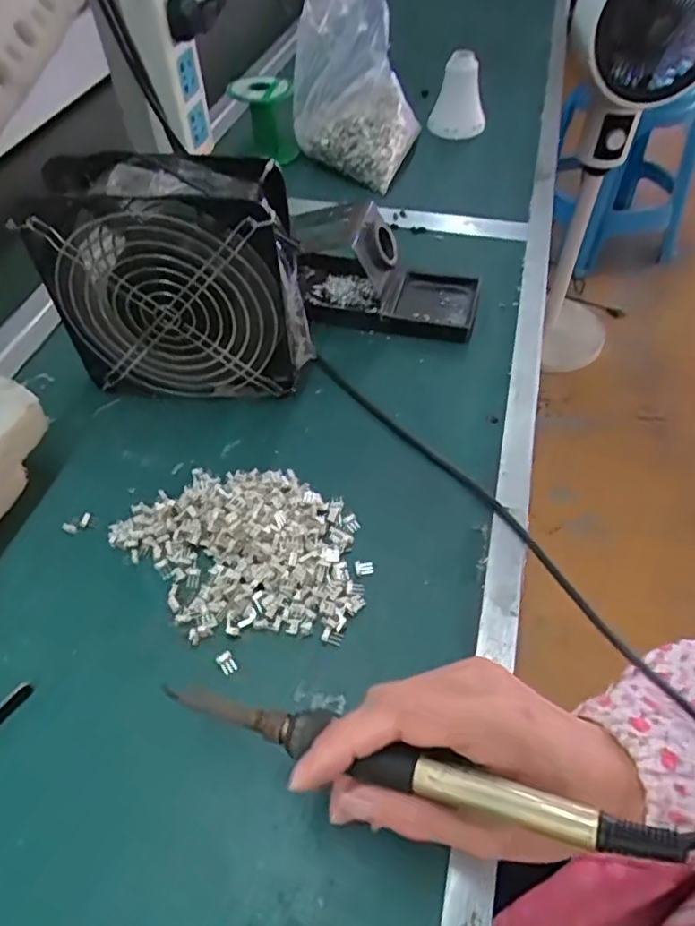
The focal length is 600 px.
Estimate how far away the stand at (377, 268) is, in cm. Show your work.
Edges: (298, 255), (478, 281)
True size across the line of sight ~ 14.4 cm
Apparent size = sqrt((478 - 298)**2 + (281 - 255)**2) = 182 px
Distance from the camera = focal length * true size / apparent size = 600 * 14.4 / 182 = 47.5 cm
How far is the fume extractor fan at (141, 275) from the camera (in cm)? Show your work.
Edges: (5, 226), (290, 226)
True size across the line of sight ~ 18.8 cm
Apparent size = 290 - 5 = 285 px
Distance from the camera = focal length * true size / apparent size = 600 * 18.8 / 285 = 39.6 cm
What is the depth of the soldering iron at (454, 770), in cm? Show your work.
Edges: (162, 688), (684, 858)
True size across the line of sight ~ 21.0 cm
Apparent size = sqrt((684 - 162)**2 + (858 - 688)**2) = 549 px
Distance from the camera = focal length * true size / apparent size = 600 * 21.0 / 549 = 23.0 cm
